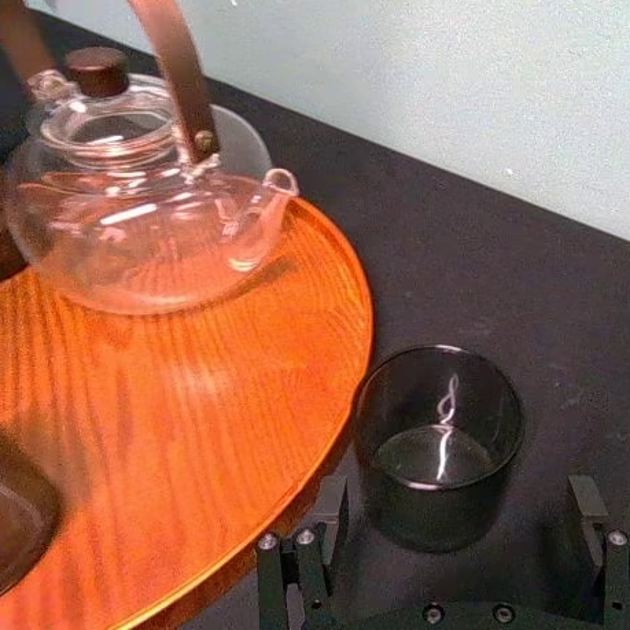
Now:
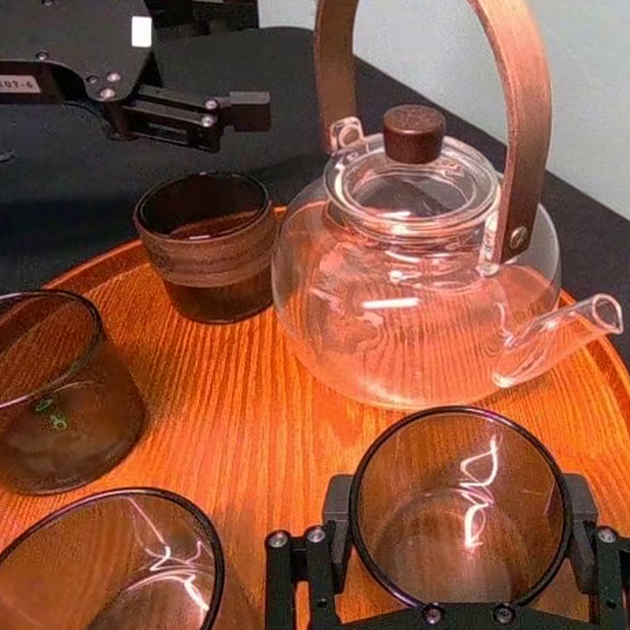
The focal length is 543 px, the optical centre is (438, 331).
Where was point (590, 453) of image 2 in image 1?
[328, 308]
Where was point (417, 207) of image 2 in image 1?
[126, 135]
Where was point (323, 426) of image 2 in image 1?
[96, 342]
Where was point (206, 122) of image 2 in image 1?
out of view
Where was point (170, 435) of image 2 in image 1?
out of view
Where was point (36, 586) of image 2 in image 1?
out of view
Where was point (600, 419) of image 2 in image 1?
[336, 284]
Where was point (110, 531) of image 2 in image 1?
out of view
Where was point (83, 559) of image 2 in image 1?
out of view
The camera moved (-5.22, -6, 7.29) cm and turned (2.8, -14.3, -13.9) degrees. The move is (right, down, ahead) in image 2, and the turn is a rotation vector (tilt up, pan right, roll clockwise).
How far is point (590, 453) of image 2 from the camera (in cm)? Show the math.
Same point in image 1: (328, 308)
Lens distortion: small
Without the rotation = (328, 308) rotated by (-2.8, 14.3, 13.9) degrees = (469, 326)
Parallax in y = 326 - 453 = -127 px
Pixels from centre = 326 - 331 = -5 px
Depth = (focal length * move down - pixels from centre * move ahead) / parallax = (543 * (-6) - (-5) * 7.29) / (-127) = (-3258 - (-36.45)) / (-127) = -3221.55 / (-127) = 25.4 cm
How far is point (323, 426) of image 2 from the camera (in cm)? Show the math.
Same point in image 1: (96, 342)
Lens distortion: small
Without the rotation = (96, 342) rotated by (-2.8, 14.3, 13.9) degrees = (265, 308)
Parallax in y = 308 - 426 = -118 px
Pixels from centre = 308 - 331 = -23 px
Depth = (focal length * move down - pixels from centre * move ahead) / parallax = (543 * (-6) - (-23) * 7.29) / (-118) = (-3258 - (-167.67)) / (-118) = -3090.33 / (-118) = 26.2 cm
